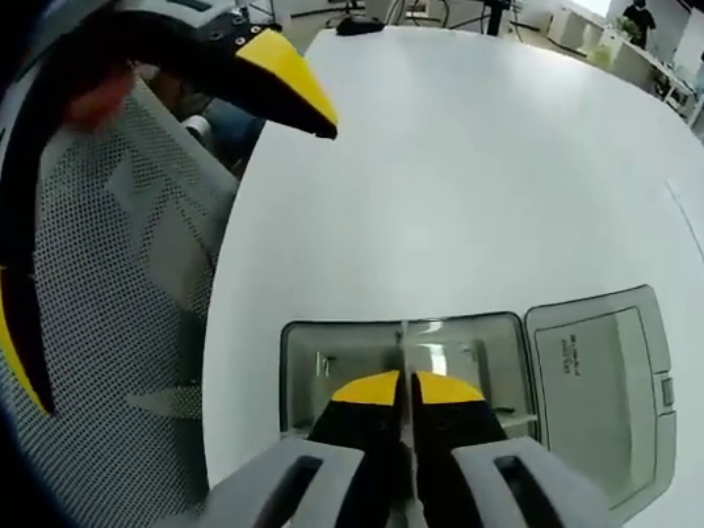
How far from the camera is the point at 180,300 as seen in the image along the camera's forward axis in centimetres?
19.3

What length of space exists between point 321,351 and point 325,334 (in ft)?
0.13

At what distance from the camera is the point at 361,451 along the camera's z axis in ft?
0.19

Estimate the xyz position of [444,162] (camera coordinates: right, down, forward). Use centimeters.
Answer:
(8.2, -9.3, 23.0)

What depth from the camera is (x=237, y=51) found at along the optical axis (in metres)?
0.07

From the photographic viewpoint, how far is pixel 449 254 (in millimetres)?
188

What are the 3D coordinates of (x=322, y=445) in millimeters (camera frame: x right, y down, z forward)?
(-9, 45, 59)

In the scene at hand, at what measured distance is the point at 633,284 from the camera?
0.15 m

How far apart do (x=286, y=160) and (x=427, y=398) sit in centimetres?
23.6

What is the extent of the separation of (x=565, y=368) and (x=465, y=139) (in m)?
0.23

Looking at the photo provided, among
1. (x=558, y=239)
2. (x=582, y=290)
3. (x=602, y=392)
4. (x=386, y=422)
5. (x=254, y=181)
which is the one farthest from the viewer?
(x=254, y=181)

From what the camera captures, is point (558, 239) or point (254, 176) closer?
point (558, 239)

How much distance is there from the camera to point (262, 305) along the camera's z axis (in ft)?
0.61

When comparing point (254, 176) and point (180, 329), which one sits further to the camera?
point (254, 176)

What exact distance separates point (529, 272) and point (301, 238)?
173 mm

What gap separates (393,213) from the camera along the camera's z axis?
0.683 feet

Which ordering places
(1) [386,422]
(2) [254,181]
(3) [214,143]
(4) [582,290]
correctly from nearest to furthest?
(1) [386,422]
(4) [582,290]
(2) [254,181]
(3) [214,143]

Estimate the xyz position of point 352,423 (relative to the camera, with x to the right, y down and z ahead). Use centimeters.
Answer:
(-0.1, 4.6, 7.1)

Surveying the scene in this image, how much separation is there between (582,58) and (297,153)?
16.249ft

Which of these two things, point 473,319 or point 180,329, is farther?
point 180,329

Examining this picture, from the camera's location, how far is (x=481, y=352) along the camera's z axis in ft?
0.50

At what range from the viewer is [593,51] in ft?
6.28

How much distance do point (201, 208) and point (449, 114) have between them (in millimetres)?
272
